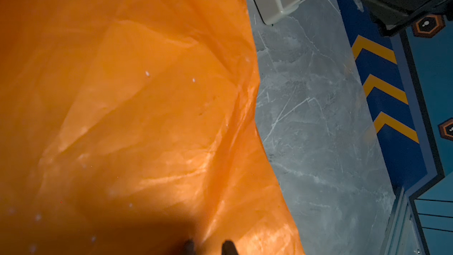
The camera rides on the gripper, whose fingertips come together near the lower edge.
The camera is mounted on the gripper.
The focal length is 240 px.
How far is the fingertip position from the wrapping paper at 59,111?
7.3 centimetres away.
